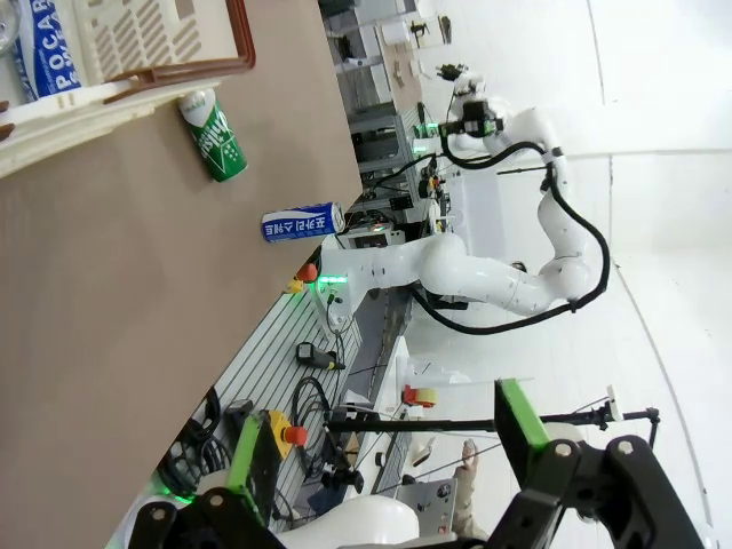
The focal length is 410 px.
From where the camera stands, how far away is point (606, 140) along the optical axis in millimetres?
3136

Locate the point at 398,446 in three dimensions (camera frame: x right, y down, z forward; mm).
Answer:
(145, 578, 1392)

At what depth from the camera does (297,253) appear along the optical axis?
90.0 centimetres

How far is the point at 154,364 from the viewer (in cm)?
45.7

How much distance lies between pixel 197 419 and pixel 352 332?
731 mm

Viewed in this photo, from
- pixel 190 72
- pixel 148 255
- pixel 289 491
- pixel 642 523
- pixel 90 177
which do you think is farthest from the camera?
pixel 289 491

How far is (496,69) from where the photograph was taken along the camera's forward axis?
10.286 feet

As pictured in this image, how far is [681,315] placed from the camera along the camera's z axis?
2.63 m

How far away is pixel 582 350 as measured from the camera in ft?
8.89

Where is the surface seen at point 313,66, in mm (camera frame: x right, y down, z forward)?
(-121, -598, 1037)

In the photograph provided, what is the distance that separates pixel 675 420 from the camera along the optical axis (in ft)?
6.25

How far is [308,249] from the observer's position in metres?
0.96

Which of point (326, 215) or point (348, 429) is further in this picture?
point (348, 429)

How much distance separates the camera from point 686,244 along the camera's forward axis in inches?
130.09

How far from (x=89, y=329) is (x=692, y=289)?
4.05m

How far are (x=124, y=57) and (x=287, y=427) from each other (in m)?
0.74

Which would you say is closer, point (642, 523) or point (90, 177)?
point (642, 523)

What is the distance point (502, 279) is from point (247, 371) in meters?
0.69

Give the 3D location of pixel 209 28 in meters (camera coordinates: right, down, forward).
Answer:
(-0.123, -0.212, 0.285)

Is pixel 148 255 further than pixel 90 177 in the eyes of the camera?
Yes

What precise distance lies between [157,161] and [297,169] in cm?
48.3

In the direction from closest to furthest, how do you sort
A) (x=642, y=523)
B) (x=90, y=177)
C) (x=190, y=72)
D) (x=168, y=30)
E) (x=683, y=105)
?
(x=642, y=523), (x=190, y=72), (x=168, y=30), (x=90, y=177), (x=683, y=105)

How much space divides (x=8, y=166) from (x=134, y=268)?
0.709ft
